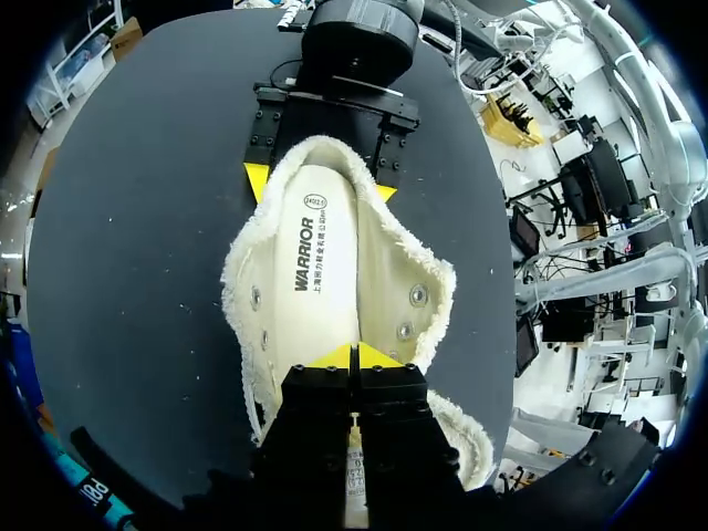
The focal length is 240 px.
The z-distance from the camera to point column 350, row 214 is 6.9 inches.
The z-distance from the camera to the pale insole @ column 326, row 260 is 6.4 inches.
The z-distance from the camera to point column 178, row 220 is 5.9 inches.
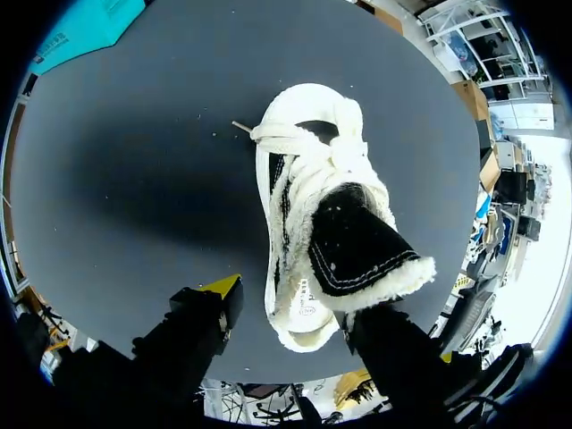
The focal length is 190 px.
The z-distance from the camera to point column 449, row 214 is 10.7 inches.
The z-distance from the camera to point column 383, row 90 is 7.7 inches.
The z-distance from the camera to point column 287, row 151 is 4.6 inches.
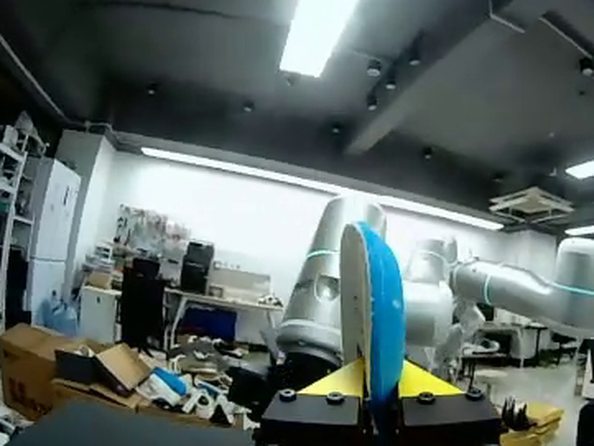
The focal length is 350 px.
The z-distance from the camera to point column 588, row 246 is 17.6 inches.
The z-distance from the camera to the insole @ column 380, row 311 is 3.7 inches.
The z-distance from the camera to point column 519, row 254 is 213.9 inches.
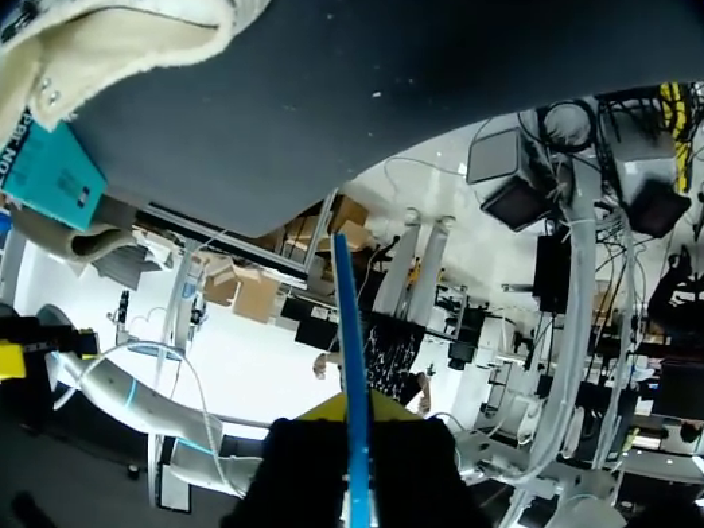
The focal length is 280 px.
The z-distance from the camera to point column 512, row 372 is 134.5 inches.
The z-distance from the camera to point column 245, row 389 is 116.4 inches.
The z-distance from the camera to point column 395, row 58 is 5.4 inches.
